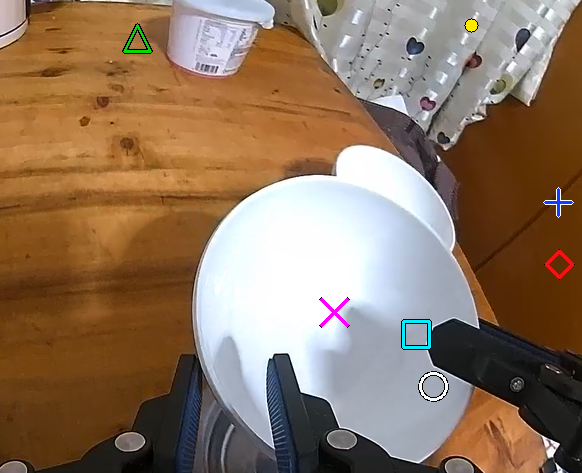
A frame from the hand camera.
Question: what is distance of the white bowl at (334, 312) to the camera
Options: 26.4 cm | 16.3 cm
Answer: 16.3 cm

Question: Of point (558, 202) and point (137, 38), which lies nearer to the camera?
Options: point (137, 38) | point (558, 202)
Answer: point (137, 38)

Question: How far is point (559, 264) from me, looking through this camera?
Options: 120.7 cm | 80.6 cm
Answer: 80.6 cm

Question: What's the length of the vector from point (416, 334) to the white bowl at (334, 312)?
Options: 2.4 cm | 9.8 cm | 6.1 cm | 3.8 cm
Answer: 3.8 cm

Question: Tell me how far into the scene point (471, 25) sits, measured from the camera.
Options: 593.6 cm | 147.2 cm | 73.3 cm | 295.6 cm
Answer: 73.3 cm

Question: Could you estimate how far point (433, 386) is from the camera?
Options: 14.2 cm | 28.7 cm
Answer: 14.2 cm

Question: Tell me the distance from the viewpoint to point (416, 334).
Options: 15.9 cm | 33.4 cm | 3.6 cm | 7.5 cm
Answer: 15.9 cm

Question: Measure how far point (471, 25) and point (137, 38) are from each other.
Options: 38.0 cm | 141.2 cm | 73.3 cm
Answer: 73.3 cm

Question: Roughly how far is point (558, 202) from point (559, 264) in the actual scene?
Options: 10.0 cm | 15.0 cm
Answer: 15.0 cm

